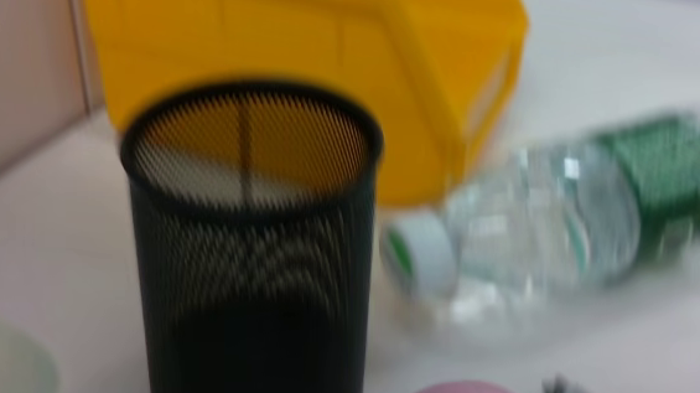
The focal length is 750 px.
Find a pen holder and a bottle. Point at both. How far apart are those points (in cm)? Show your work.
Pen holder: at (252, 249), depth ≈ 20.8 cm
Bottle: at (538, 225), depth ≈ 30.3 cm
Gap across the image ≈ 10.9 cm
Depth gap = 30.3 − 20.8 = 9.5 cm
Total distance = √(gap across the image² + depth gap²) = √(10.9² + 9.5²) = 14.5 cm
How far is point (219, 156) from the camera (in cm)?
27.6
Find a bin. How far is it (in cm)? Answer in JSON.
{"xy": [317, 13], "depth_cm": 33.1}
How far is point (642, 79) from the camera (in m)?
0.509
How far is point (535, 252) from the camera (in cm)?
30.4
